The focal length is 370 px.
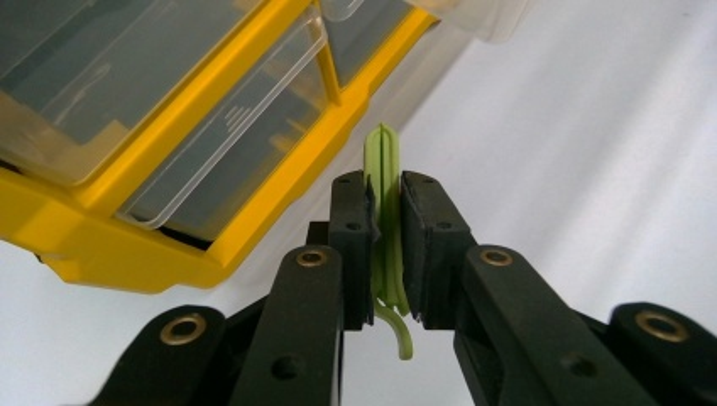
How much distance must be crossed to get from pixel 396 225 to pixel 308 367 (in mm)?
63

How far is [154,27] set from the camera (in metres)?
0.11

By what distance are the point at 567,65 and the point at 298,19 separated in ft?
0.66

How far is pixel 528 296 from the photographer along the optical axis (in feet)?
0.21

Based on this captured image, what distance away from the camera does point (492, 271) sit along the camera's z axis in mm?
71

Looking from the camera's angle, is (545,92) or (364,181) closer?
(364,181)

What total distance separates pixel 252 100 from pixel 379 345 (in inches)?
5.67

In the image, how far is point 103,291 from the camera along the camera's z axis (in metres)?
0.23

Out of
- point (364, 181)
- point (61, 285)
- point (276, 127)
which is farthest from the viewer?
point (61, 285)

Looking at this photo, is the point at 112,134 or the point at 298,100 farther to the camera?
the point at 298,100

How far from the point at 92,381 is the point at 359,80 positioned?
0.24 meters

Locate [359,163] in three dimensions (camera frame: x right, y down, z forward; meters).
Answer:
(0.002, -0.026, 0.242)

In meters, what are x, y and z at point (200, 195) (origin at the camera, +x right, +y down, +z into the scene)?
(-0.074, -0.003, 0.174)

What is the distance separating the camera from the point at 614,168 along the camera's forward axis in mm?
227

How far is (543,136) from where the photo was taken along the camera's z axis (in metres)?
0.24

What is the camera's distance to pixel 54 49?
0.09 metres

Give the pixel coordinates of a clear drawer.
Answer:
[229, 153]

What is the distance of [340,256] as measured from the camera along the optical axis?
0.08 metres
